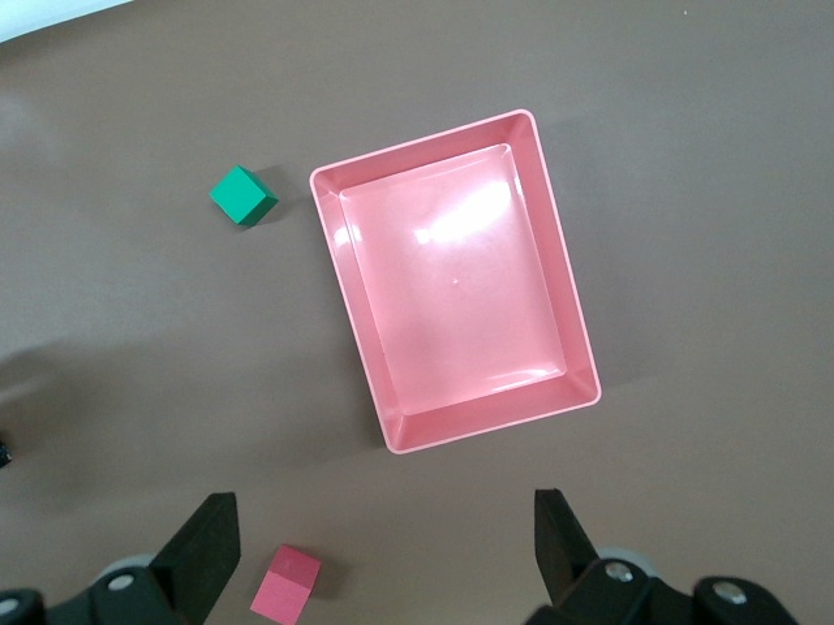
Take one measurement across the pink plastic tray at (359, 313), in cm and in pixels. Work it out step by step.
Physical size ≈ 32.5 cm
Opposite edges: (418, 140), (502, 428)
Size in pixels = √((502 − 418)² + (428 − 140)²) = 300 px
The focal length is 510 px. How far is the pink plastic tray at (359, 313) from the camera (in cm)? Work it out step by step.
Depth = focal length × physical size ÷ size in pixels = 510 × 32.5 ÷ 300 = 55.2 cm
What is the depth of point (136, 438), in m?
0.667
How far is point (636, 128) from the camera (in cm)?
60.0
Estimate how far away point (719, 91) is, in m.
0.591
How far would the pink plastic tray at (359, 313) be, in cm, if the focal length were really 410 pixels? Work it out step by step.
Depth = focal length × physical size ÷ size in pixels = 410 × 32.5 ÷ 300 = 44.4 cm
